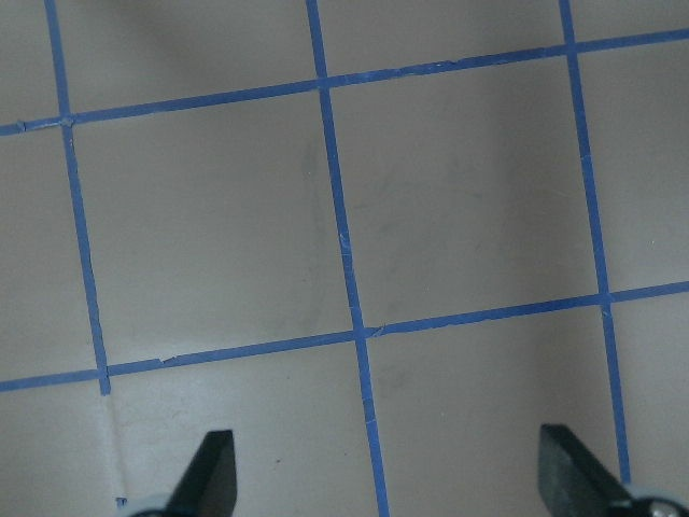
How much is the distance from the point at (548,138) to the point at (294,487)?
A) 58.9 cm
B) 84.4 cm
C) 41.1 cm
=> C
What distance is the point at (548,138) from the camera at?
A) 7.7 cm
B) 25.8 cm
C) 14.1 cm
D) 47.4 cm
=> D
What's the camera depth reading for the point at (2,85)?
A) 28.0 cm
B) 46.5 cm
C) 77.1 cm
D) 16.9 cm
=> B
